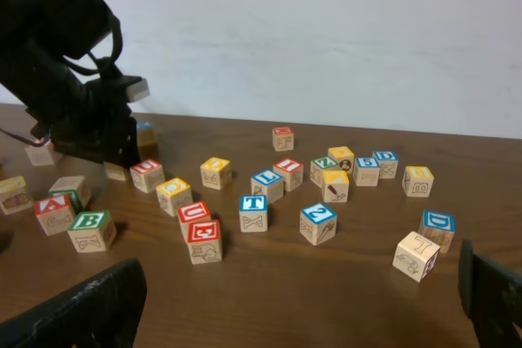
Is it a move to the right to line the TCP up with the block @ 417,249?
yes
How far from the camera would you say the block @ 417,249 is? I need it in cm.
29.9 centimeters
Say whether the red-faced cube @ 288,168 is less than 70 centimeters from the pincer tips.
yes
